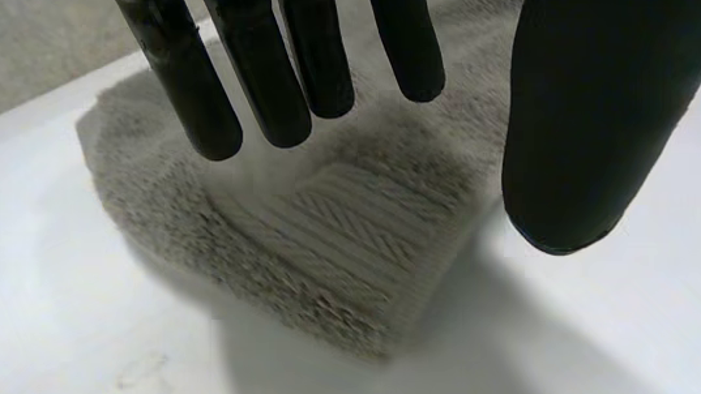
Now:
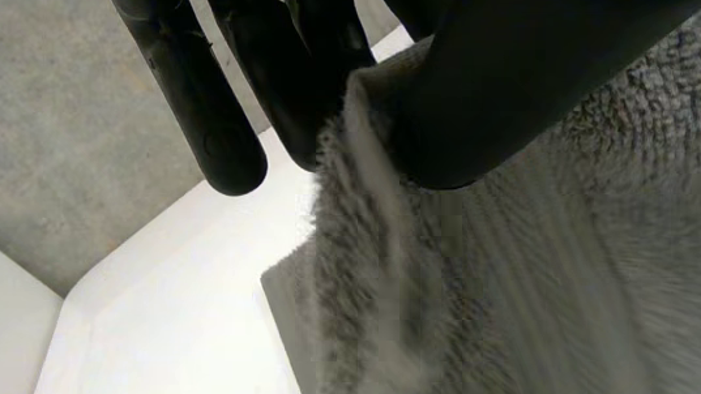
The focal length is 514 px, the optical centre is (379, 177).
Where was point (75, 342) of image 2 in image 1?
out of view
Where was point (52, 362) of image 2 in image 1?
out of view
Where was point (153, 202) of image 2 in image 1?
[14, 91]
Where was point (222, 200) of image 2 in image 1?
[82, 99]
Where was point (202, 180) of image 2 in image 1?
[76, 79]
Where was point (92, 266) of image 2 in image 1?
out of view
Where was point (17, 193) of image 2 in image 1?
out of view
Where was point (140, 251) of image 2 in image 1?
out of view
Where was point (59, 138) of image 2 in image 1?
out of view
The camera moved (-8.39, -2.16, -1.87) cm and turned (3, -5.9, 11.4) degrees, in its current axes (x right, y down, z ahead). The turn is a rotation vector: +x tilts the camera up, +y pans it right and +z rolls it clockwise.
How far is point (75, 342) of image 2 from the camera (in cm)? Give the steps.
Same point in image 1: out of view, so can't triangulate
Estimated depth ~ 51.3 cm
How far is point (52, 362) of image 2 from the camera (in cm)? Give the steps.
Same point in image 1: out of view, so can't triangulate
Estimated depth ~ 51.2 cm
